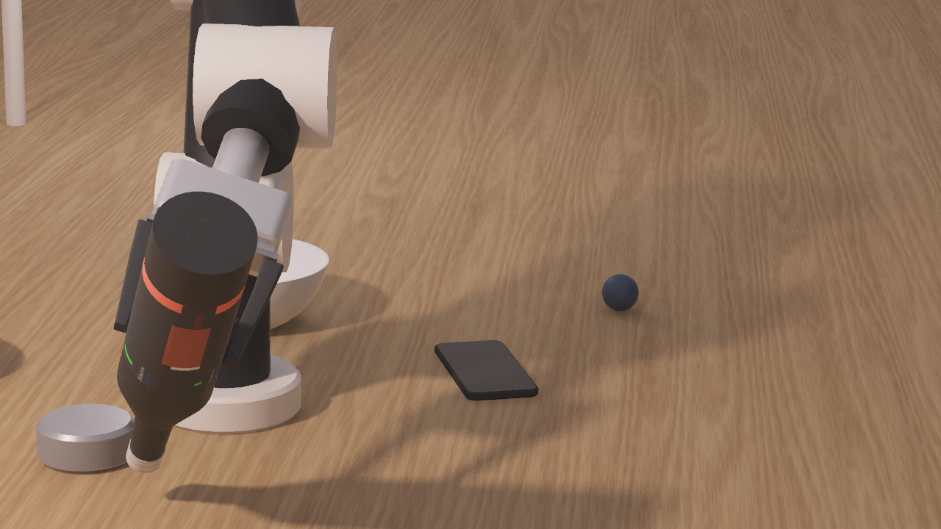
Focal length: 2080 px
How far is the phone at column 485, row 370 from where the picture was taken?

6.7 ft

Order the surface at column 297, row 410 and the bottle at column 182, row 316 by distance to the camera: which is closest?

The bottle at column 182, row 316

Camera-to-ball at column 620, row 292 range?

7.3 ft

